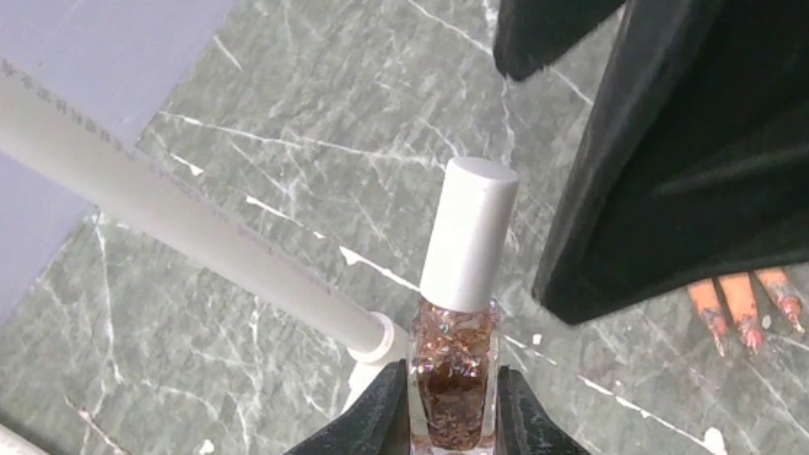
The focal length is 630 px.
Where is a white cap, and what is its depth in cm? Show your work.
Position in the image: (480, 183)
Edges: (451, 310), (486, 160)
Span in the image = sqrt((486 - 451)**2 + (310 - 160)**2) = 154 px
Physical span ~ 3.2 cm
Distance = focal length * physical span / span in the image = 630 * 3.2 / 154 = 13.1 cm
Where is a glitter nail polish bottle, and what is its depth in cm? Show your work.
Position in the image: (454, 331)
Edges: (418, 311), (497, 318)
Span in the image = sqrt((497 - 418)**2 + (318 - 311)**2) = 79 px
Physical span ~ 1.8 cm
Distance = focal length * physical span / span in the image = 630 * 1.8 / 79 = 14.4 cm
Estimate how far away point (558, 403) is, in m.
0.400
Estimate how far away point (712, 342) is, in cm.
38.5
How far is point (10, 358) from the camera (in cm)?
55.1
